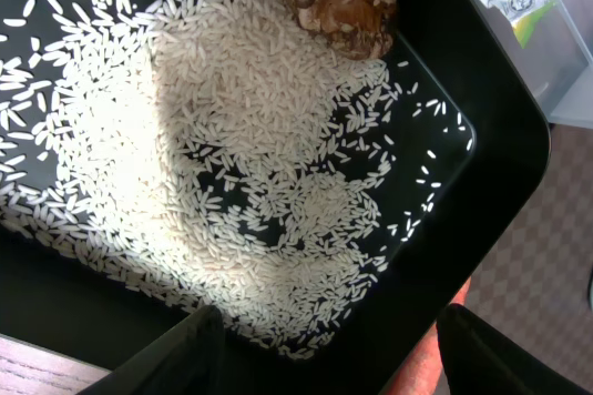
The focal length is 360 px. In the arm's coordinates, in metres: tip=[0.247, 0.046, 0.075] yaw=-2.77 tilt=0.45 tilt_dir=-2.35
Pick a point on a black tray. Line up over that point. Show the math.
Black tray: at (49, 304)
Where the gripper would land: (257, 223)
Error right in the picture: about -0.078 m
Error up in the picture: about -0.011 m
Picture right, in the arm's axes = (cos(yaw), sin(yaw)) = (cos(-2.77), sin(-2.77)) = (-0.932, -0.363)
Picture up, in the arm's axes = (-sin(yaw), cos(yaw)) = (0.363, -0.932)
Move = error right * picture right + error up * picture up = -0.078 * (-0.932, -0.363) + (-0.011) * (0.363, -0.932) = (0.069, 0.039) m
New position = tip + move = (0.247, 0.046) + (0.069, 0.039) = (0.316, 0.085) m
Length of the move = sqrt(0.069^2 + 0.039^2) = 0.079 m
Already lined up (within 0.02 m)? 0.079 >= 0.02, so no
